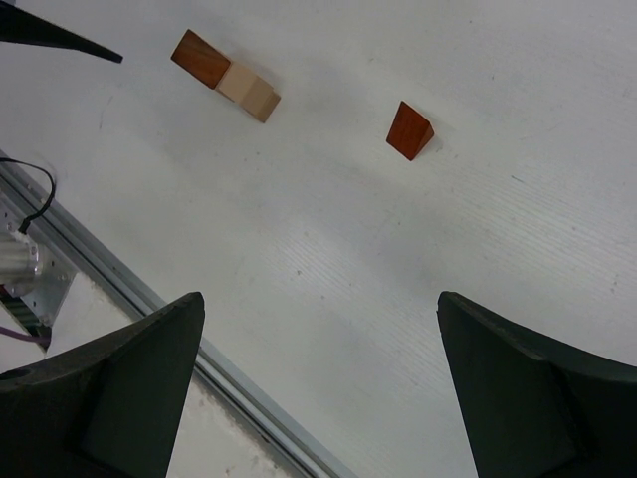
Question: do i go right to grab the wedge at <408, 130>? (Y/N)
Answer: Y

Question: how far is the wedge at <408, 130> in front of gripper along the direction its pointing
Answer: Measured along the approach axis, the fingertips are short of the wedge at <408, 130> by 18.0 centimetres.

